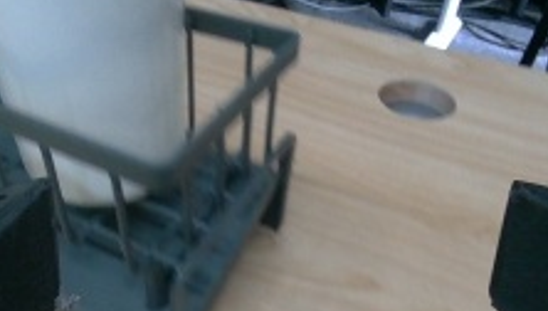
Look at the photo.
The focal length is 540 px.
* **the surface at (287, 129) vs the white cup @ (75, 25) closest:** the white cup @ (75, 25)
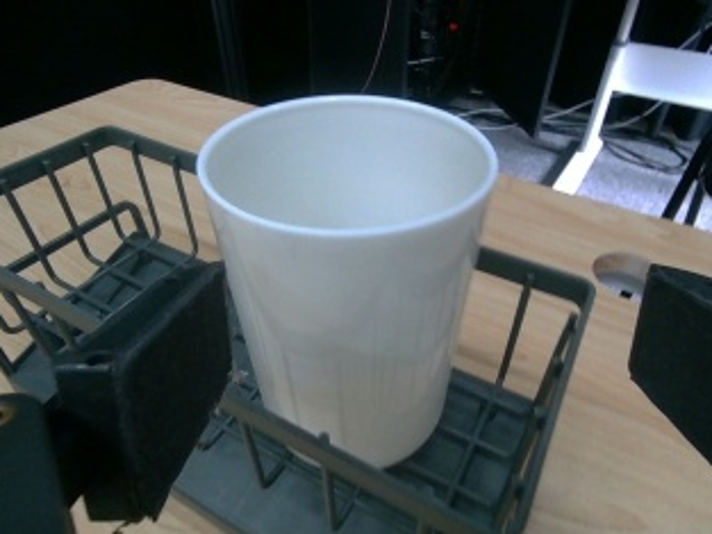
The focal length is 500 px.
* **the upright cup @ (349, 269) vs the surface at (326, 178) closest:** the upright cup @ (349, 269)
